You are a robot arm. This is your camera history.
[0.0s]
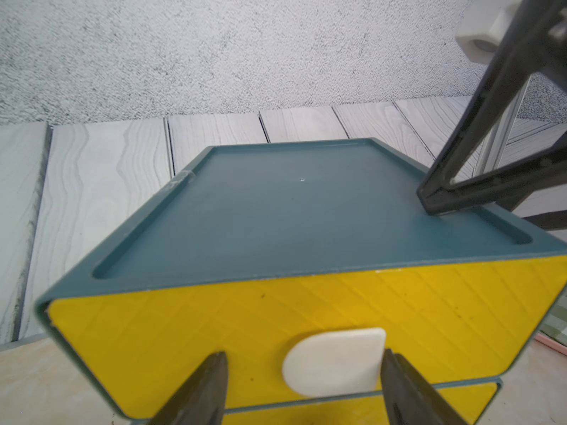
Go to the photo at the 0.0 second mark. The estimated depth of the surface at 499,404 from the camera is 8.7in.
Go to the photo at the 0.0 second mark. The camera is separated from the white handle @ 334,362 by 3.4in.
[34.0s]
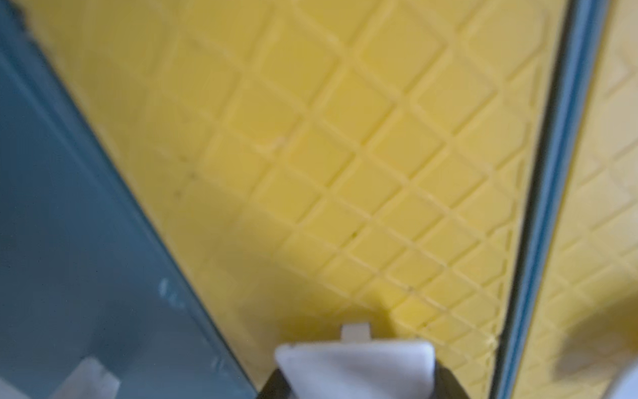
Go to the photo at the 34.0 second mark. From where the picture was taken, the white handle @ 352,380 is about 3.1in away.
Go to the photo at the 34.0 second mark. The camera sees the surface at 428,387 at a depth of 3.1in.
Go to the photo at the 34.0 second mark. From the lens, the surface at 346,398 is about 3.3in away.
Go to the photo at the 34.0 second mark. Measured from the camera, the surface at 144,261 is 3.0in away.
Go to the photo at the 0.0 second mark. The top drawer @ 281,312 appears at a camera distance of 3.2in.
